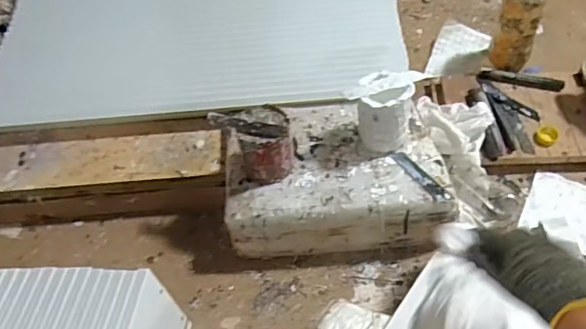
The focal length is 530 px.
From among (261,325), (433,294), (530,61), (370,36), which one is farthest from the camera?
(530,61)

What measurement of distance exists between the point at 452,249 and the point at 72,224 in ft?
1.714

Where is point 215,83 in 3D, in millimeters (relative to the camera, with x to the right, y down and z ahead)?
(-119, -125, 828)

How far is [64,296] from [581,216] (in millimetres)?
649

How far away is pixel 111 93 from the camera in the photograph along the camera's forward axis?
813 mm

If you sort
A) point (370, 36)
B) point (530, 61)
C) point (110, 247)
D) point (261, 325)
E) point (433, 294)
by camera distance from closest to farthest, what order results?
point (433, 294), point (261, 325), point (110, 247), point (370, 36), point (530, 61)

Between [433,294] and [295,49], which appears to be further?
[295,49]

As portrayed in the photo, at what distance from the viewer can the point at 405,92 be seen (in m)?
0.613

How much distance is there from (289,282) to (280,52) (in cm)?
37.8

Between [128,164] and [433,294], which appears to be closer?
[433,294]

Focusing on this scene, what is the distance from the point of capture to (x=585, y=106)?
2.571 feet

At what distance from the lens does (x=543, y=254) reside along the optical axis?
0.483 metres

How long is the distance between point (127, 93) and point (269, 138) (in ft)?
1.029

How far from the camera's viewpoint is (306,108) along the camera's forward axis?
743 mm

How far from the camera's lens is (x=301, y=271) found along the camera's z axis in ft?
2.236

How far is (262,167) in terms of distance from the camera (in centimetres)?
63.7

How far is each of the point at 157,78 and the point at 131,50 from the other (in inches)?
2.63

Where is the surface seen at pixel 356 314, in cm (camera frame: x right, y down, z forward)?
(6.6, 15.5, 53.5)

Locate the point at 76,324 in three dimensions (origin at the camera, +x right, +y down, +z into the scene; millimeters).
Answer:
(-209, 155, 523)

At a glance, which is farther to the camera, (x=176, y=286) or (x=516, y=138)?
(x=516, y=138)

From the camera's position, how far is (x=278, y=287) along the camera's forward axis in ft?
2.199

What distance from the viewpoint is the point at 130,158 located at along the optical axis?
29.13 inches

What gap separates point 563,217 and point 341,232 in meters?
0.302
